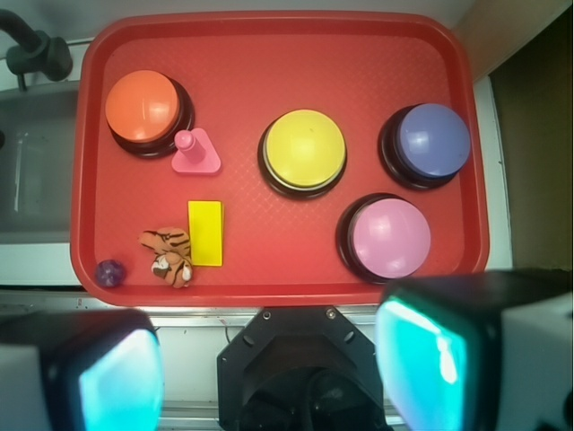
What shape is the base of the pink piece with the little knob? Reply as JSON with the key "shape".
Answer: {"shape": "triangle"}
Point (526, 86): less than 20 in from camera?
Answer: Yes.
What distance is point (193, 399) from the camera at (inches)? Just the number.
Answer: 11.2
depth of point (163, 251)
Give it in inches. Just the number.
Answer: 10.9
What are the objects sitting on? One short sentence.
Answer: They're on a red tray next to a sink.
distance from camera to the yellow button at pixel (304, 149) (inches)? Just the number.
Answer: 10.4
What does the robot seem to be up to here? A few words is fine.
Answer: pressing or sorting colored buttons
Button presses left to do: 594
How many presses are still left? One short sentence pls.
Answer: There are 594 button presses left.
